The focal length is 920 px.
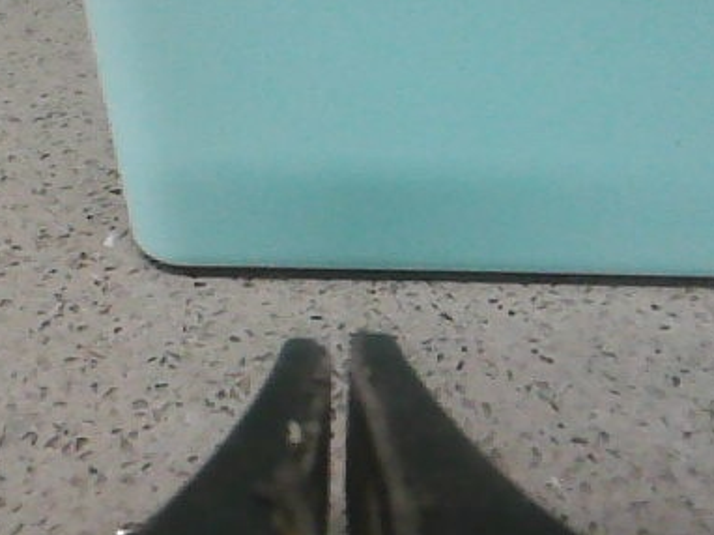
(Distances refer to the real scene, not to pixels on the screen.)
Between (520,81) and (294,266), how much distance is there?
0.205 ft

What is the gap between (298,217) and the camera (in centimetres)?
18.2

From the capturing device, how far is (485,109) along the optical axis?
0.538 ft

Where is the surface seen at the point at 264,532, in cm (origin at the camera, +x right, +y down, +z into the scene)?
(-0.7, 1.9, 7.0)

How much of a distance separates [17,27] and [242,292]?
140 millimetres

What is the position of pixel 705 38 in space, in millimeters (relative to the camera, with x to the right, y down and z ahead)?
(59, -39, 155)

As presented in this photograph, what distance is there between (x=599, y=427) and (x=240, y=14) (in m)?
0.10

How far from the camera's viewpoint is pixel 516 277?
20.4cm

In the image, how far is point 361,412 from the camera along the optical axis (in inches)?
3.78

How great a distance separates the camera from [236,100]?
162mm

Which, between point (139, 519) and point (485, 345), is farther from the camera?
point (485, 345)

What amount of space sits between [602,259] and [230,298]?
0.254 ft

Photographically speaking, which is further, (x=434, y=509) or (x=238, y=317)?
(x=238, y=317)

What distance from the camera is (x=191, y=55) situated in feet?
0.51

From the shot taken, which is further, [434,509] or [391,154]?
[391,154]

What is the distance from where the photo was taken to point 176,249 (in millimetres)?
189

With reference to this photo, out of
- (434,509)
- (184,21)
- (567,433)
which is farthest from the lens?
(567,433)

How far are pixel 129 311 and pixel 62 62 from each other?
0.11m

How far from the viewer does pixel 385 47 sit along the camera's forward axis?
155mm

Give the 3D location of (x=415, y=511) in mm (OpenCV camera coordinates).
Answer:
(5, 19, 74)

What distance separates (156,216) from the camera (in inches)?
7.20

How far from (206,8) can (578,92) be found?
66mm

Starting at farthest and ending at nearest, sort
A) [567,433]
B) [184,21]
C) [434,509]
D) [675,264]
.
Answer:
[675,264] > [567,433] > [184,21] > [434,509]
